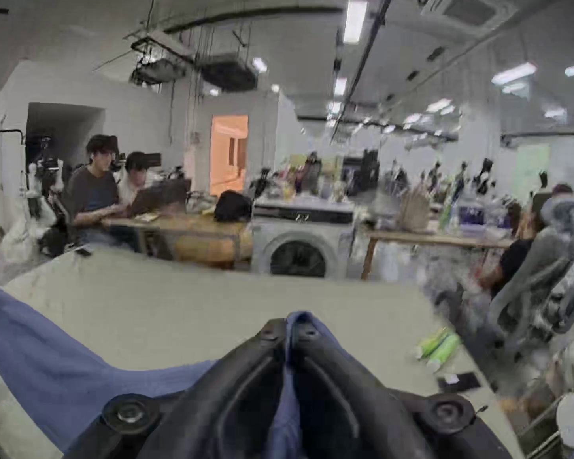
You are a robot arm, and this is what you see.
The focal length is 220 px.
<question>Could you estimate how far the point at (120, 55) is from the camera?</question>
<answer>360.6 cm.</answer>
<question>Less than 1700 cm from the camera: is that where the point at (301, 107) is? Yes or no?</question>
<answer>Yes.</answer>
<question>I'm wondering how far the point at (425, 216) is from the point at (301, 107).</question>
<answer>714.4 cm.</answer>
<question>Which of the point at (278, 284) and the point at (353, 310) is the camera farther from?</question>
<answer>The point at (278, 284).</answer>
<question>Estimate the camera's range to the point at (218, 105).</question>
<answer>551.0 cm.</answer>
